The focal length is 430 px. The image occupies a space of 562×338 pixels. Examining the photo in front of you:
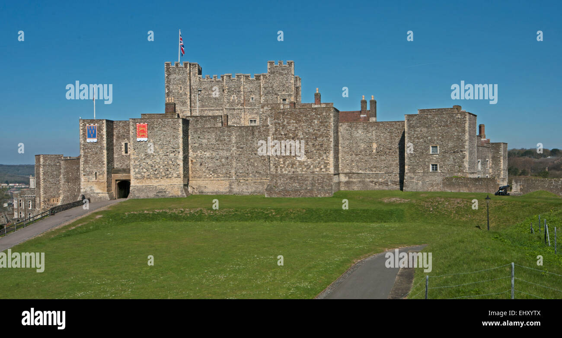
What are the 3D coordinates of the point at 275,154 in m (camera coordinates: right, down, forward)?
(-0.55, -1.45, 43.91)

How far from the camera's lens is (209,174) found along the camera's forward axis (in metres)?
47.2

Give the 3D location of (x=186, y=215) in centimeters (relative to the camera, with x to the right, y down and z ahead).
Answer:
(-796, 390, 3644)

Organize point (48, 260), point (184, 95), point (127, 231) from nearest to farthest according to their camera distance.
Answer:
point (48, 260), point (127, 231), point (184, 95)

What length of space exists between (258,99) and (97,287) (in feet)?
150

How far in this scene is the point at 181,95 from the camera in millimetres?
61125

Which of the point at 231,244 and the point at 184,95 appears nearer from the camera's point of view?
the point at 231,244

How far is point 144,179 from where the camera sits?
149 feet

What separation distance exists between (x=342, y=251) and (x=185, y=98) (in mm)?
43961

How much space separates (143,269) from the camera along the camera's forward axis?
20.0m

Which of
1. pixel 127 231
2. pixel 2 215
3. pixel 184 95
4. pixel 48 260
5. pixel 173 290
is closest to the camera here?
pixel 173 290

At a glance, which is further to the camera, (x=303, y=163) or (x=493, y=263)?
(x=303, y=163)

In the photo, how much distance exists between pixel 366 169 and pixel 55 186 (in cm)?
3678

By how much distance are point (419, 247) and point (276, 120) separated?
22.8m

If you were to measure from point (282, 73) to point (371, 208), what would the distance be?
96.0ft

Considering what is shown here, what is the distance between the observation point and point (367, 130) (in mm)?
45562

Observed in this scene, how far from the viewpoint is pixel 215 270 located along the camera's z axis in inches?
755

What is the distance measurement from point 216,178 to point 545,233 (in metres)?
33.6

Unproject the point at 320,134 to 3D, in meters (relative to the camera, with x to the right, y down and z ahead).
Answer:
(3.92, -3.43, 42.88)

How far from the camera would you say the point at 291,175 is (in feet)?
142

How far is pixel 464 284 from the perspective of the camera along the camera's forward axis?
14109 mm

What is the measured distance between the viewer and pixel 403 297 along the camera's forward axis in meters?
14.9

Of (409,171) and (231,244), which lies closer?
(231,244)
